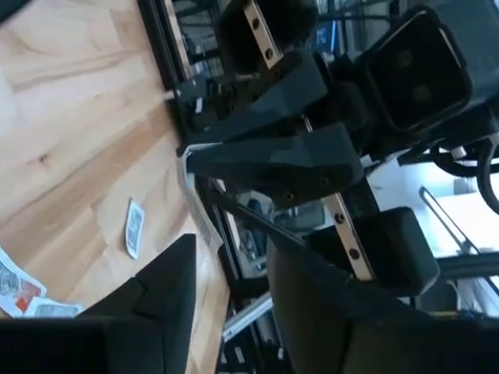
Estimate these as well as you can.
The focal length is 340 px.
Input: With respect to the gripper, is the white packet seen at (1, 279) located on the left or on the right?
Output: The white packet seen at (1, 279)? left.
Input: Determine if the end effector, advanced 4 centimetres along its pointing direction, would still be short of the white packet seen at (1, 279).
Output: Yes
